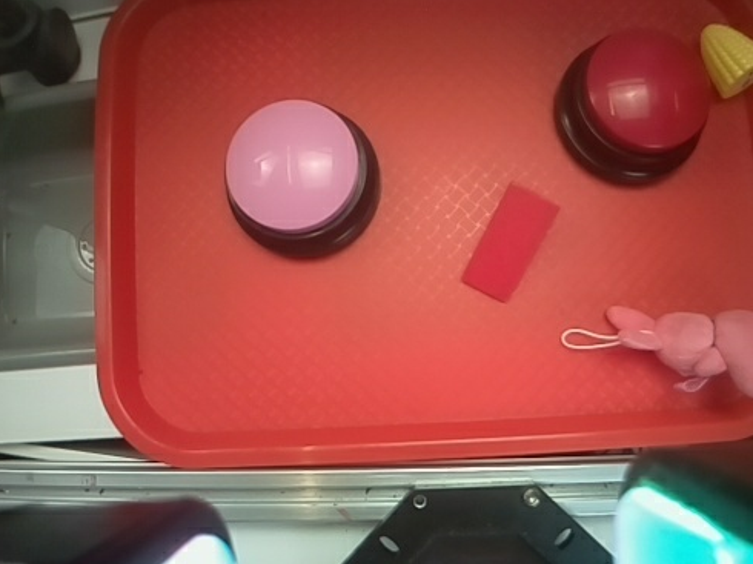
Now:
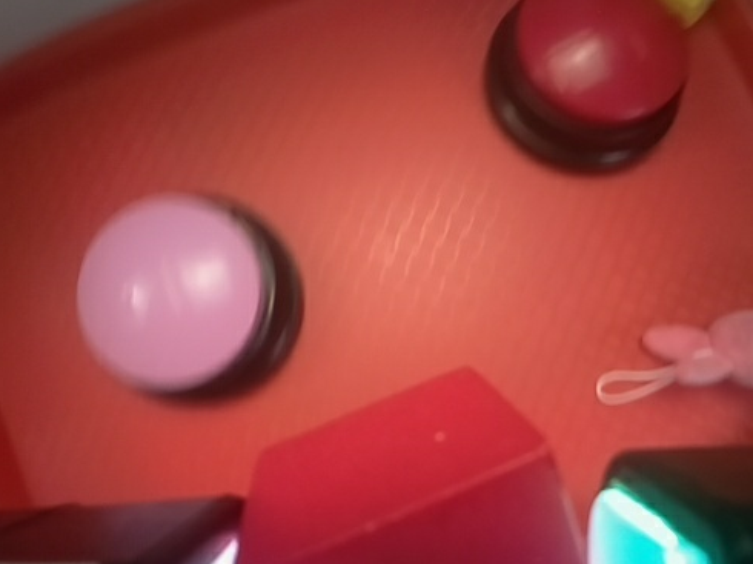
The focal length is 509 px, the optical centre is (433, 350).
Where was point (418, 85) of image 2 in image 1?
[507, 79]
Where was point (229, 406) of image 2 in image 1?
[301, 262]
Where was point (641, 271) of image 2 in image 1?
[623, 263]
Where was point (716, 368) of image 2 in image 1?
[649, 342]
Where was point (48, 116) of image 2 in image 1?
[233, 16]
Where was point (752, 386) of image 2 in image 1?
[671, 363]
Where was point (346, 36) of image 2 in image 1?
[467, 27]
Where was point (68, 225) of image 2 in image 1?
[226, 100]
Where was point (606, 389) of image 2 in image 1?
[569, 338]
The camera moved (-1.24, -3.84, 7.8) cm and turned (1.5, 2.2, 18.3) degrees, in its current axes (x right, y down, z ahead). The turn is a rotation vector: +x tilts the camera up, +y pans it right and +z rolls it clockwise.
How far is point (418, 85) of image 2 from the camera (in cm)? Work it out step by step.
Match in image 1: (507, 79)
Lens distortion: small
Without the rotation = (507, 79) rotated by (-1.5, -2.2, -18.3) degrees = (401, 90)
Parallax in x = 401 - 418 = -17 px
Pixels from centre = 401 - 433 = -32 px
Depth = (focal length × move right - pixels from centre × move ahead) / parallax = (509 × (-1.24) - (-32) × 7.8) / (-17) = (-631.16 - (-249.6)) / (-17) = -381.56 / (-17) = 22.4 cm
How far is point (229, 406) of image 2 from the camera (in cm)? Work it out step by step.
Match in image 1: (301, 262)
Lens distortion: small
Without the rotation = (301, 262) rotated by (-1.5, -2.2, -18.3) degrees = (262, 324)
Parallax in y = 324 - 406 = -82 px
Pixels from centre = 324 - 350 = -26 px
Depth = (focal length × move down - pixels from centre × move ahead) / parallax = (509 × (-3.84) - (-26) × 7.8) / (-82) = (-1954.56 - (-202.8)) / (-82) = -1751.76 / (-82) = 21.4 cm
